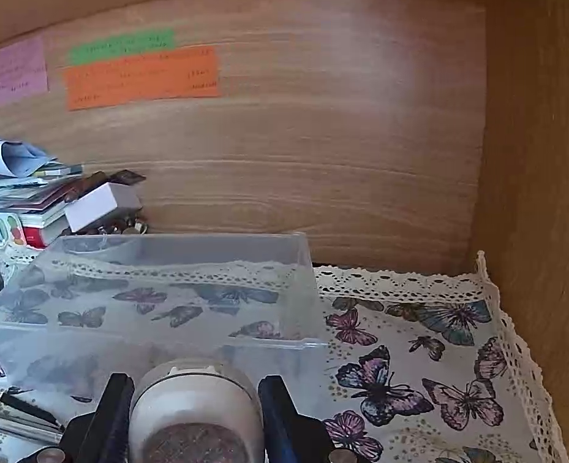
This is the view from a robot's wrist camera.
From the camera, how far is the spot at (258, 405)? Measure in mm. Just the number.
100
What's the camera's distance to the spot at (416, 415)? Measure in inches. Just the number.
9.8
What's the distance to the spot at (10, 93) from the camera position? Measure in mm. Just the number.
416
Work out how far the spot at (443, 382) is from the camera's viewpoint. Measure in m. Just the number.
0.279
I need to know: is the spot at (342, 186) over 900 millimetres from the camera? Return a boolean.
false
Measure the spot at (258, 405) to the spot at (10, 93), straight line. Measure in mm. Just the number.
554
